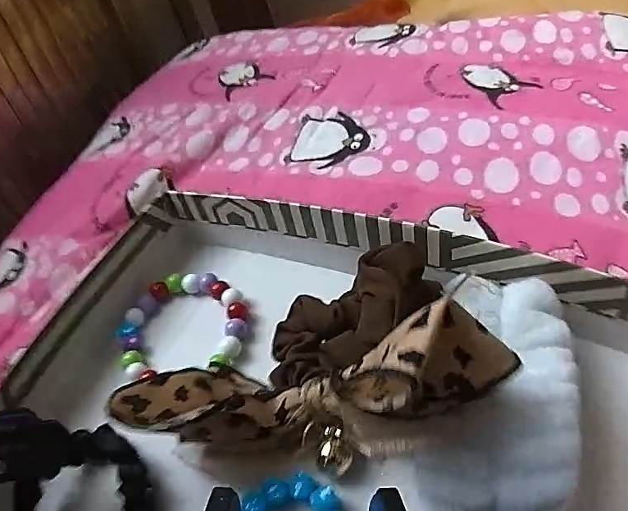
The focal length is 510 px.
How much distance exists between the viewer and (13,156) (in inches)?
18.07

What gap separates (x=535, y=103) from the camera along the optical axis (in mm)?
275

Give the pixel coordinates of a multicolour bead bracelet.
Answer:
(184,320)

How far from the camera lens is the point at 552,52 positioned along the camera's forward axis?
0.976 ft

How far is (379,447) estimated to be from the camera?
125mm

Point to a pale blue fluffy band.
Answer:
(505,441)

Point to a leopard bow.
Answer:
(332,392)

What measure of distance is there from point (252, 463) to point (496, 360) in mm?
101

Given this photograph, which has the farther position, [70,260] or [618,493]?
[70,260]

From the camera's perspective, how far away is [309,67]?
1.220 feet

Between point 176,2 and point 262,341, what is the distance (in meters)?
0.580

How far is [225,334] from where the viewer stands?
0.217 meters

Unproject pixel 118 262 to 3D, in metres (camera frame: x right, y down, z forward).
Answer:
(-0.093, 0.000, 0.231)

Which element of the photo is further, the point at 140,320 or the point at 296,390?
the point at 140,320

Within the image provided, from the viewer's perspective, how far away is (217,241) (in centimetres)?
25.7

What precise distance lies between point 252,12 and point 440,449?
71.6 centimetres

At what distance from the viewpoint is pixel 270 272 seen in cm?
23.8

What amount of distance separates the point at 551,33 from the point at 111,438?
0.357 m

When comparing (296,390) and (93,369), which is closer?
(296,390)

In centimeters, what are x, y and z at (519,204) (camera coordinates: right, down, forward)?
(10.1, -2.9, 23.6)
